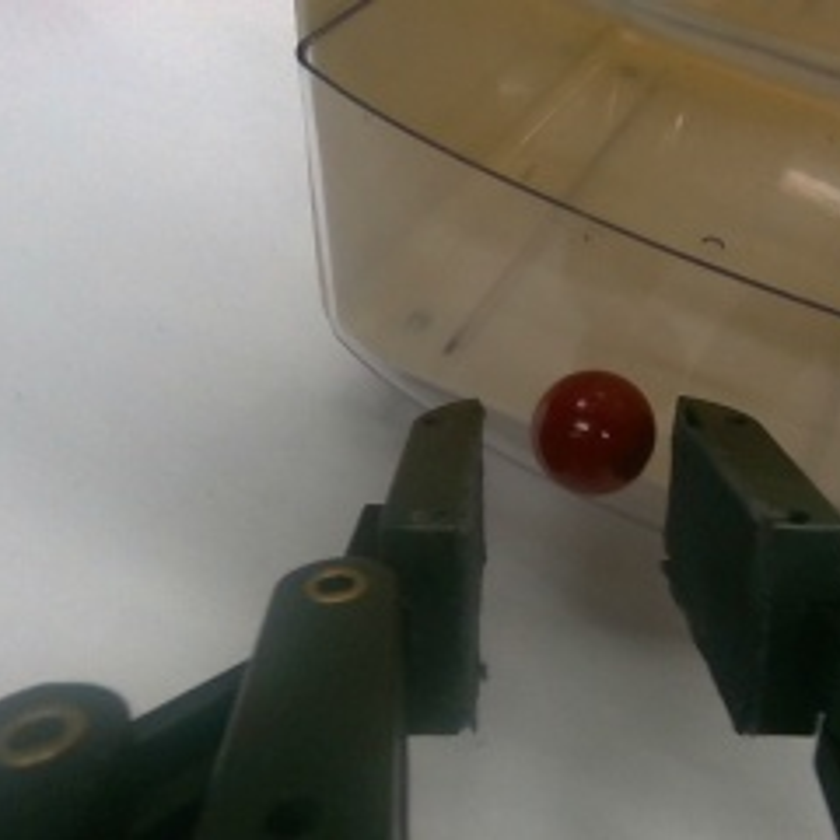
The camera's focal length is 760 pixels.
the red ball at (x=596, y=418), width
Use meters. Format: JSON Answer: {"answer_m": 0.014}
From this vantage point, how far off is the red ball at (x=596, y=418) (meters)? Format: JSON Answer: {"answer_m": 0.084}
